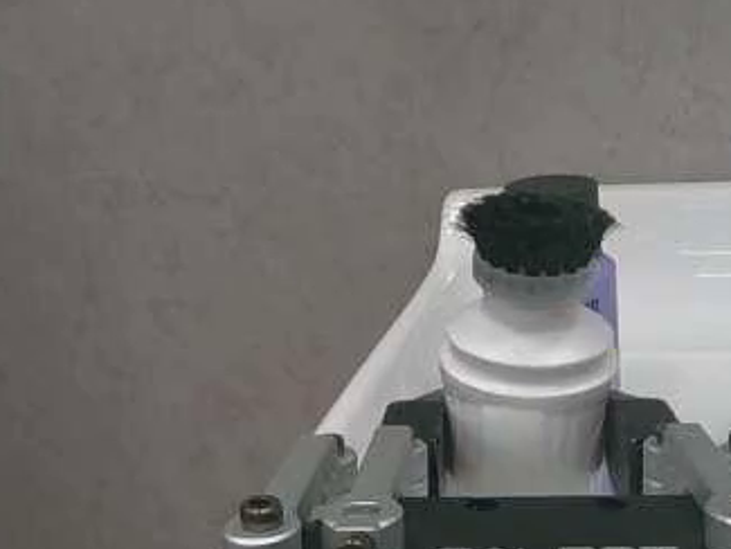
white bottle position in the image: x=531, y=381
